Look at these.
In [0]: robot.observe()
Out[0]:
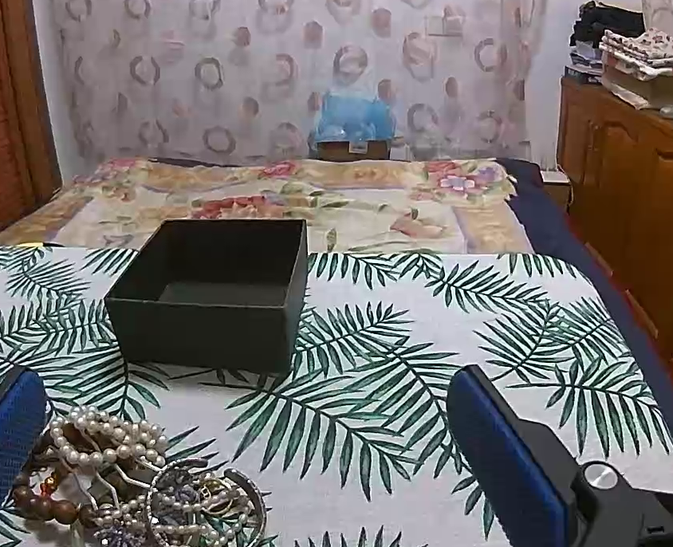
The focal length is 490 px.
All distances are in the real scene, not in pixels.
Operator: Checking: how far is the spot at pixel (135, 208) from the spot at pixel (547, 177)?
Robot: 5.8 feet
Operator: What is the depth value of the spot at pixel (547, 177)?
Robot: 6.9 feet
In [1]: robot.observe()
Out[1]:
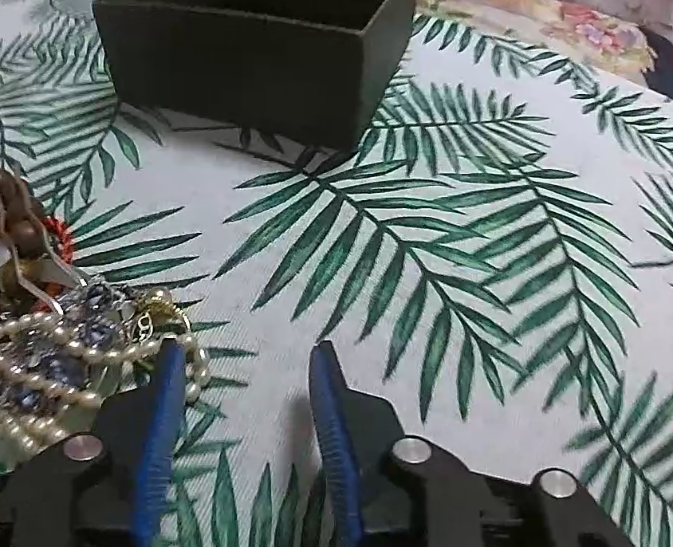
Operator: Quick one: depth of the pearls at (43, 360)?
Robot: 0.4 feet
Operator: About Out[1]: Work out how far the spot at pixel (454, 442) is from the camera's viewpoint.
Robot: 0.4 feet
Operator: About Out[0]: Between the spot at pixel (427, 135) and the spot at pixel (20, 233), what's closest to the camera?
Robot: The spot at pixel (20, 233)
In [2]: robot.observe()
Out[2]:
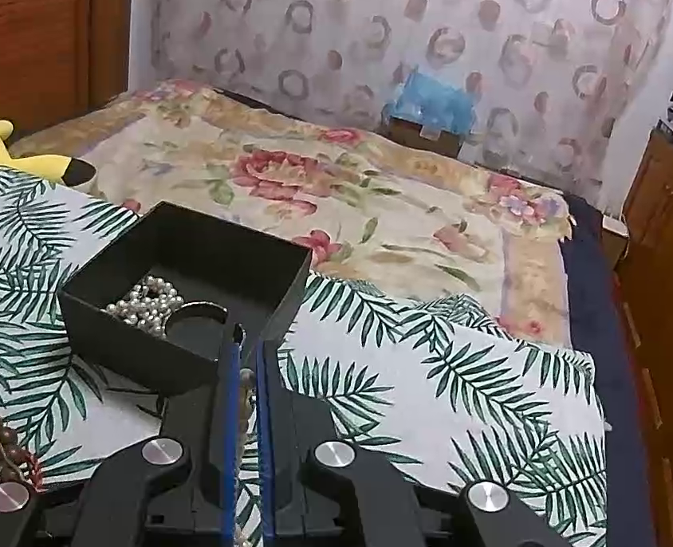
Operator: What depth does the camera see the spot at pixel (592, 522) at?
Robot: 0.9 feet
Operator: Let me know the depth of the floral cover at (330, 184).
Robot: 3.9 feet
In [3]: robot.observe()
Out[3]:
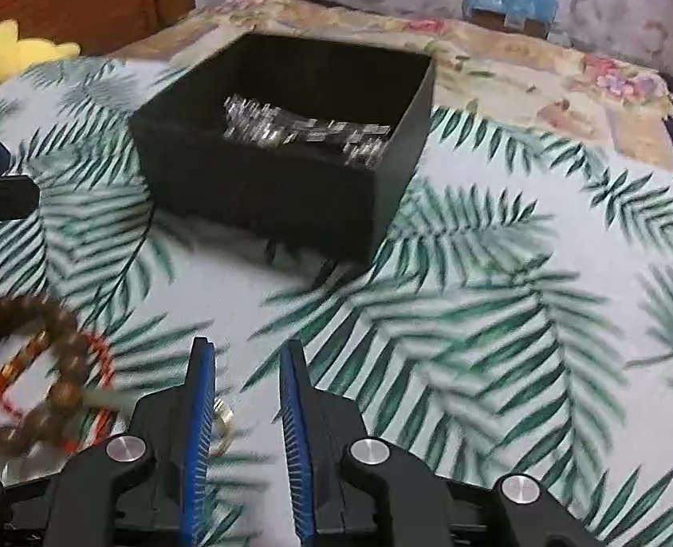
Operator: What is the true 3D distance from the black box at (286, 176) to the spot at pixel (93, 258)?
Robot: 0.4 feet
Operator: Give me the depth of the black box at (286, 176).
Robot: 0.7 feet
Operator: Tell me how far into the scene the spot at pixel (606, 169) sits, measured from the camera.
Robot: 0.9 feet
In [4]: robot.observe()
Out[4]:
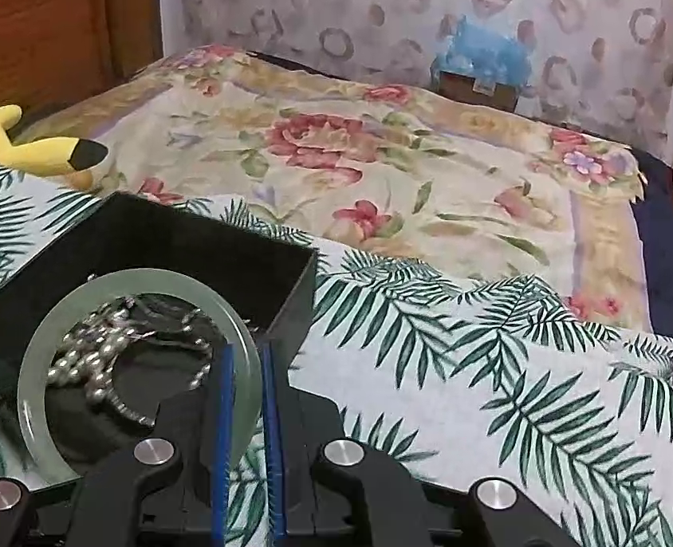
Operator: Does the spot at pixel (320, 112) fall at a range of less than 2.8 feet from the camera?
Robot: No
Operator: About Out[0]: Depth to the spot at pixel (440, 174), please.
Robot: 4.8 feet
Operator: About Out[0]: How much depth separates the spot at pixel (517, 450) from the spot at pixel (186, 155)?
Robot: 7.0 feet
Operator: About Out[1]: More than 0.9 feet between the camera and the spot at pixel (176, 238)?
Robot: No
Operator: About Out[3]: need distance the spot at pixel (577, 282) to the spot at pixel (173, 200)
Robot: 0.7 feet
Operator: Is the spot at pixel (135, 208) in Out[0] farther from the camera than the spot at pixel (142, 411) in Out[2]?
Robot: Yes
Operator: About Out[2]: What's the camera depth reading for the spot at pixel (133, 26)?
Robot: 6.9 feet
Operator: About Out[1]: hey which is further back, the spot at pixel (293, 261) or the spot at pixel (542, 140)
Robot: The spot at pixel (542, 140)
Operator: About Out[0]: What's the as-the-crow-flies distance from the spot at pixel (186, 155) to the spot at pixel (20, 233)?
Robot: 4.2 feet
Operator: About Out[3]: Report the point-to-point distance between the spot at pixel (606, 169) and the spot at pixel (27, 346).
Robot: 1.1 feet
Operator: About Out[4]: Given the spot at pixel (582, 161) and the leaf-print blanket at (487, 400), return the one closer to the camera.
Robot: The leaf-print blanket at (487, 400)
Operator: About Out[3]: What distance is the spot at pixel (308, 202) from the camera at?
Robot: 0.7 feet
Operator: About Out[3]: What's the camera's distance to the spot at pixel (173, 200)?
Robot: 0.8 feet
